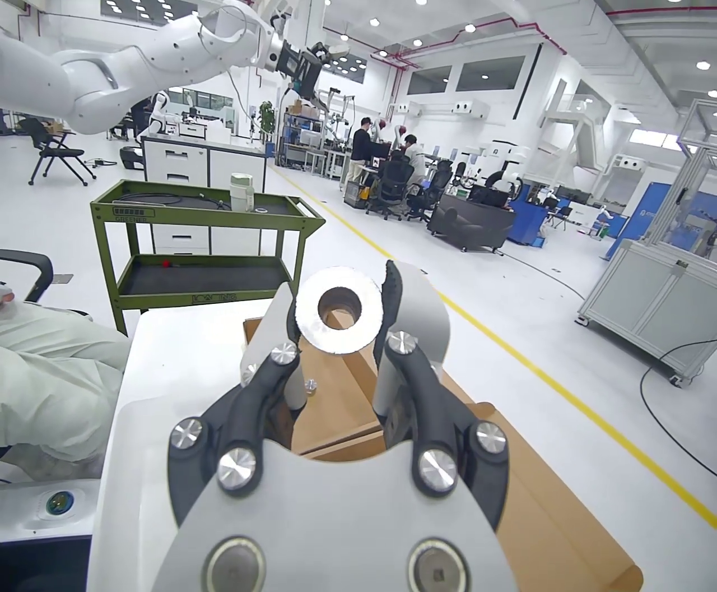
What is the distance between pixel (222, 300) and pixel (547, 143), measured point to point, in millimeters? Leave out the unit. 7861
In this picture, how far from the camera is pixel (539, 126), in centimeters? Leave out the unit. 564.4
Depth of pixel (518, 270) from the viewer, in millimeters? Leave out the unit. 3625
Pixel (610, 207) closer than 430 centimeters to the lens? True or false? false
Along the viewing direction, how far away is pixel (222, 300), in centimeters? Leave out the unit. 102.6
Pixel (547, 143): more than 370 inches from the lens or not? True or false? false
